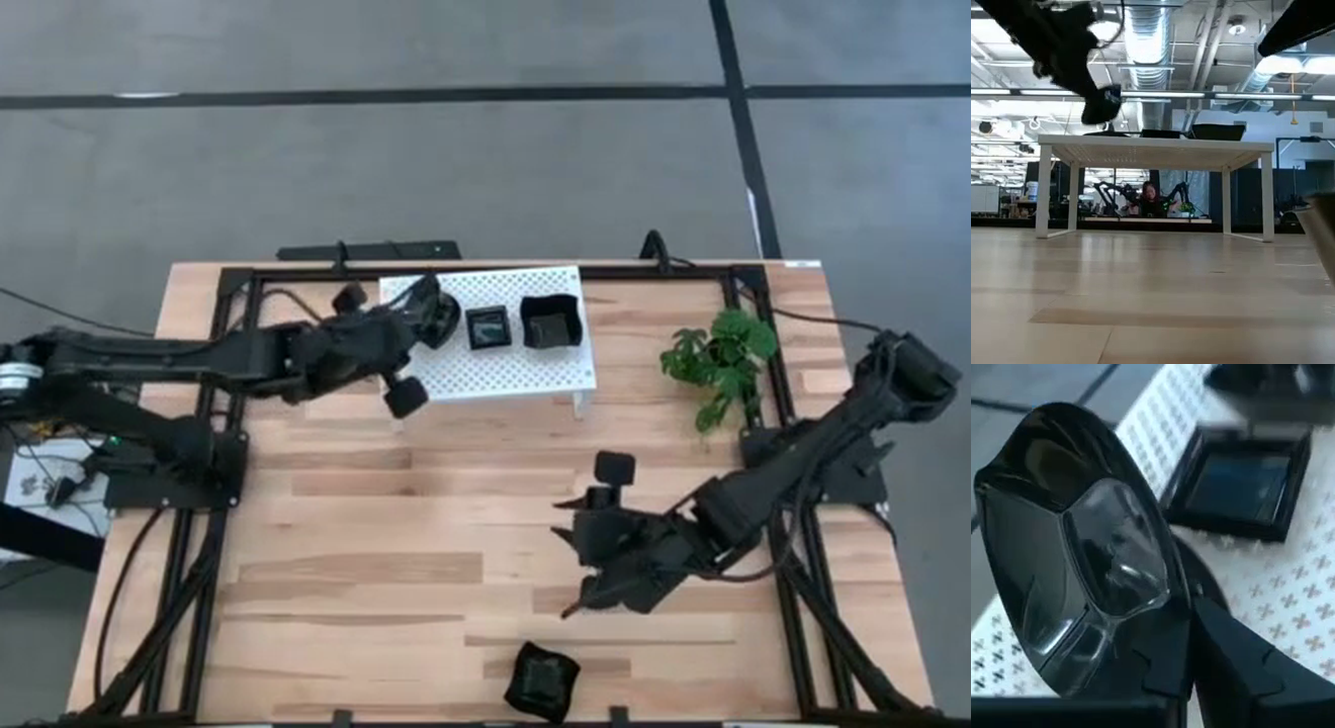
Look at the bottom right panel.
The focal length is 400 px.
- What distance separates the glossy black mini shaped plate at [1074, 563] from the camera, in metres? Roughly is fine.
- 0.13 m
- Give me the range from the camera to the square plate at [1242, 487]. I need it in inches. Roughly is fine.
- 8 in
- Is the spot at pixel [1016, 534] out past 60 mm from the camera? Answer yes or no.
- yes
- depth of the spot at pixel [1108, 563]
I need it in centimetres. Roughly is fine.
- 12 cm
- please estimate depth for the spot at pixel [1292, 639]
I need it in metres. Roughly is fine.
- 0.17 m
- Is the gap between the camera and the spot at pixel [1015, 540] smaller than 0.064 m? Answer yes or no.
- no
